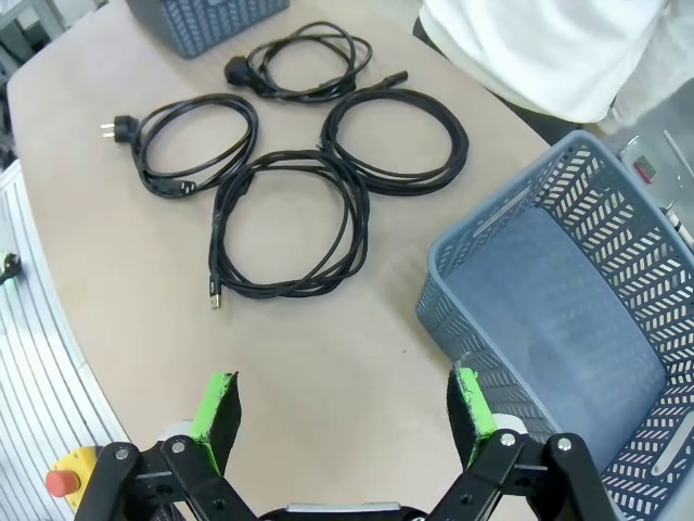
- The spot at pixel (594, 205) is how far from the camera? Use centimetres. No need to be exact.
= 34
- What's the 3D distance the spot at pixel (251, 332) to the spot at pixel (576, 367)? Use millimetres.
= 337
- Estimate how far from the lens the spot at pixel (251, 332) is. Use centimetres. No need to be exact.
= 37
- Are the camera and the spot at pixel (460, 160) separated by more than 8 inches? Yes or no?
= yes
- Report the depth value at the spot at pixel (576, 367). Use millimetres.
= 354
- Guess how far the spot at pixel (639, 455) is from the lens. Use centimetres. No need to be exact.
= 28
